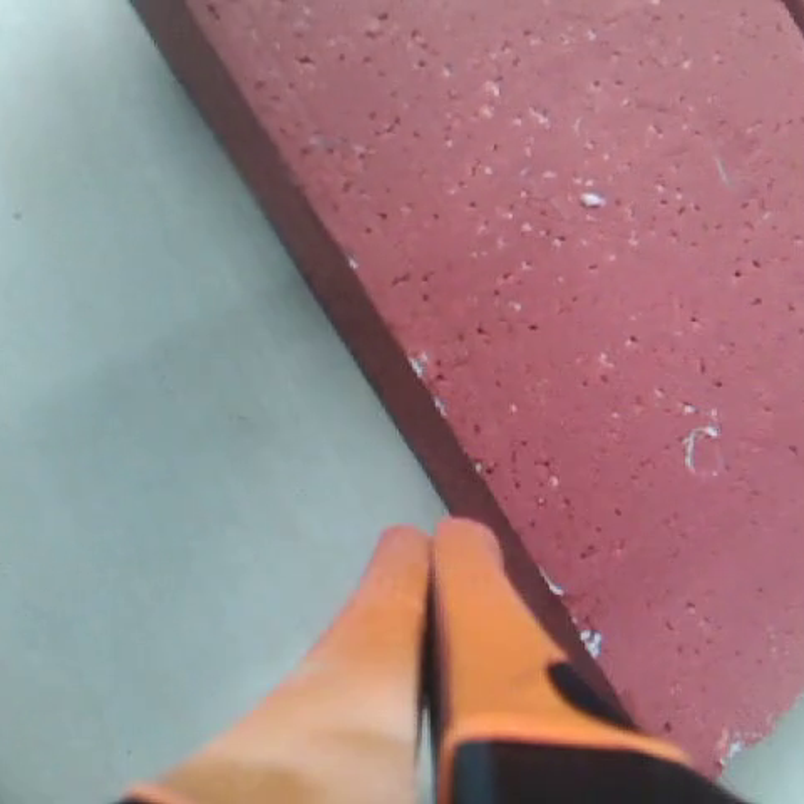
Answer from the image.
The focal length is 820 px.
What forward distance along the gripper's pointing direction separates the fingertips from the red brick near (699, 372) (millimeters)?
62 millimeters.
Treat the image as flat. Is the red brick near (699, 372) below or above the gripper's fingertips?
Above.
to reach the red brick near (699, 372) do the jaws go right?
Yes.
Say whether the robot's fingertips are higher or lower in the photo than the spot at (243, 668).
Higher.
